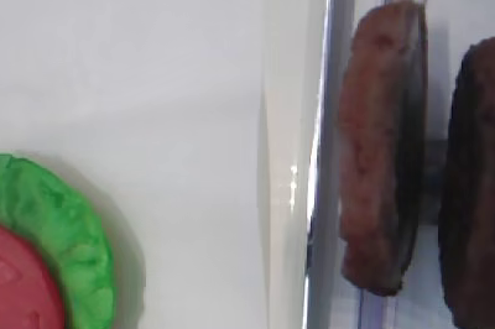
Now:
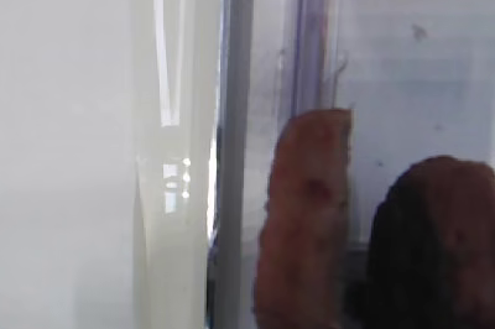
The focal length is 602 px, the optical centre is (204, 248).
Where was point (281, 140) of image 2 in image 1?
[364, 18]
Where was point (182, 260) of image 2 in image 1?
[296, 151]
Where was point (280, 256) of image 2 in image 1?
[355, 85]
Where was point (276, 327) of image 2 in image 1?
[350, 130]
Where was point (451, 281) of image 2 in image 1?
[477, 99]
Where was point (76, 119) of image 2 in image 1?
[220, 42]
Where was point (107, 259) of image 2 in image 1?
[238, 150]
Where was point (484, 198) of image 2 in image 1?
out of view
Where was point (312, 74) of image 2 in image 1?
out of view
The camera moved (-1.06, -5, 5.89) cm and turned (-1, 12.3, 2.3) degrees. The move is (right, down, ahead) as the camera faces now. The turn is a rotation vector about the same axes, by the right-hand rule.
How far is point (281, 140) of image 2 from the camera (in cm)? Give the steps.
Same point in image 1: (364, 18)
Lens distortion: small
Without the rotation = (364, 18) rotated by (1, -12.3, -2.3) degrees = (223, 10)
Parallax in y = 10 - 140 = -130 px
Pixels from centre = 10 - 248 = -238 px
Depth = (focal length · move down - pixels from centre · move ahead) / parallax = (602 · (-5) - (-238) · 5.89) / (-130) = (-3010 - (-1401.82)) / (-130) = -1608.18 / (-130) = 12.4 cm
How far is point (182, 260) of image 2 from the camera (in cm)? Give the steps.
Same point in image 1: (296, 151)
Lens distortion: small
Without the rotation = (296, 151) rotated by (1, -12.3, -2.3) degrees = (162, 140)
Parallax in y = 140 - 260 = -120 px
Pixels from centre = 140 - 248 = -108 px
Depth = (focal length · move down - pixels from centre · move ahead) / parallax = (602 · (-5) - (-108) · 5.89) / (-120) = (-3010 - (-636.12)) / (-120) = -2373.88 / (-120) = 19.8 cm
